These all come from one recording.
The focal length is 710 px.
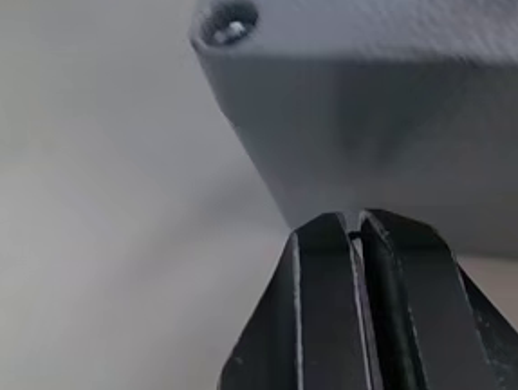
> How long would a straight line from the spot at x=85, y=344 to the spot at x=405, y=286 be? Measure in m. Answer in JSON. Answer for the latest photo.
{"estimate_m": 0.076}
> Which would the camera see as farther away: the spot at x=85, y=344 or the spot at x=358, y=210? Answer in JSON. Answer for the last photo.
{"estimate": "spot at x=85, y=344"}
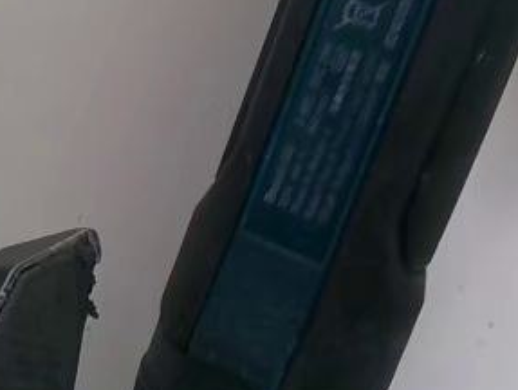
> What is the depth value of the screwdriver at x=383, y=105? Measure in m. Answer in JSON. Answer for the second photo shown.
{"estimate_m": 0.091}
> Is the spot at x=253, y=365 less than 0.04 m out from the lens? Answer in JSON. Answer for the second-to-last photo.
{"estimate": false}
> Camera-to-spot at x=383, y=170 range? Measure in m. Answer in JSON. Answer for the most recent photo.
{"estimate_m": 0.093}
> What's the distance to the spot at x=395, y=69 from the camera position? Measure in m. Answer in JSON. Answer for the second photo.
{"estimate_m": 0.091}
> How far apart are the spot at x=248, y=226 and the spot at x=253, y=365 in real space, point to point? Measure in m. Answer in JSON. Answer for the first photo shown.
{"estimate_m": 0.064}
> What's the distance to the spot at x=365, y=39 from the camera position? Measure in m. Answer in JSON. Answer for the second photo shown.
{"estimate_m": 0.091}
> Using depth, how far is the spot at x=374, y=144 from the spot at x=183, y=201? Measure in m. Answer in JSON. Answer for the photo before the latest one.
{"estimate_m": 0.057}
